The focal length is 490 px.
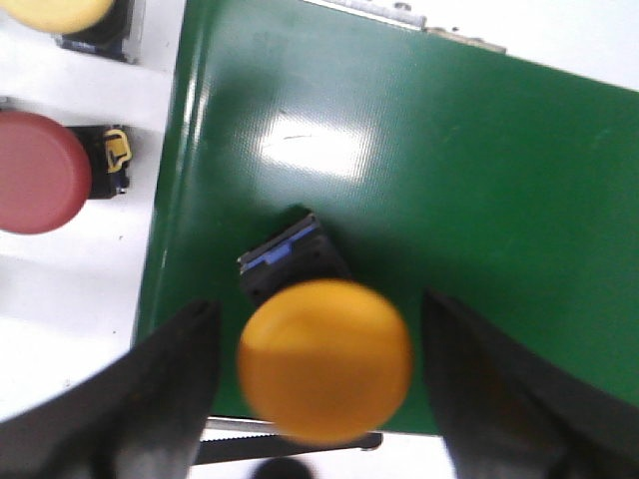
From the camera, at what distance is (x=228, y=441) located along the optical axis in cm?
19.4

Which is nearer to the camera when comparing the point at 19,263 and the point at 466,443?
the point at 466,443

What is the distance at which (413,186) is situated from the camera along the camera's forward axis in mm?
180

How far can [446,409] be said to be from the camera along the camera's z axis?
0.112m

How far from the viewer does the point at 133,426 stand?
0.076m

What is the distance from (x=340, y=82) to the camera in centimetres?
16.8

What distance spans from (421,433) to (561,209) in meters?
0.105

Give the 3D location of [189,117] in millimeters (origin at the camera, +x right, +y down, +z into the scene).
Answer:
(-44, -33, 164)

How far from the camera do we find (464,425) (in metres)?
0.102

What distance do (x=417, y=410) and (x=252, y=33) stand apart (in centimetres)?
15.6

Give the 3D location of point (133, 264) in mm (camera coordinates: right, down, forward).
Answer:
(-90, 23, 236)

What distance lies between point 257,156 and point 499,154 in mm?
89

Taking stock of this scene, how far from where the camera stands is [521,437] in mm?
79

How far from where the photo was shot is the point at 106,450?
0.068m

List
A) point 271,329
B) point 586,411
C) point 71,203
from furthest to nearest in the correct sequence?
point 71,203 → point 271,329 → point 586,411

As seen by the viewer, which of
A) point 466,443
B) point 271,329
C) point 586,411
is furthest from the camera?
point 271,329

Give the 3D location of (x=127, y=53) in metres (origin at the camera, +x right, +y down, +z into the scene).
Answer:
(-0.078, -0.067, 0.200)

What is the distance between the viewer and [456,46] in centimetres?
17.1

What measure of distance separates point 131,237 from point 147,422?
16.7 cm

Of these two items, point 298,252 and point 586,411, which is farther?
point 298,252

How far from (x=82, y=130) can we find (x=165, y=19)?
6.5cm

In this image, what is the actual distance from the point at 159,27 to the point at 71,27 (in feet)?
0.240

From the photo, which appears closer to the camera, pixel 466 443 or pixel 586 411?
pixel 586 411
